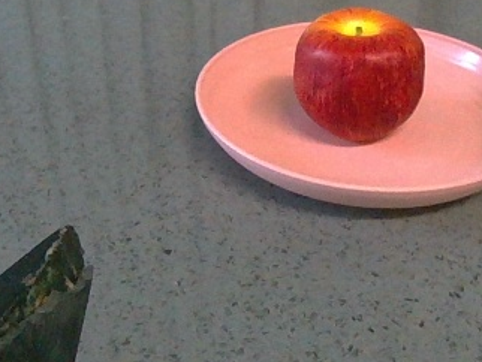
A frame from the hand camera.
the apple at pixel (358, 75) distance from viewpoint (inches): 12
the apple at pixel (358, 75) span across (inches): 3
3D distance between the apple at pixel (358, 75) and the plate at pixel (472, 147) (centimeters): 8
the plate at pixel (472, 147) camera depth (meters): 0.33
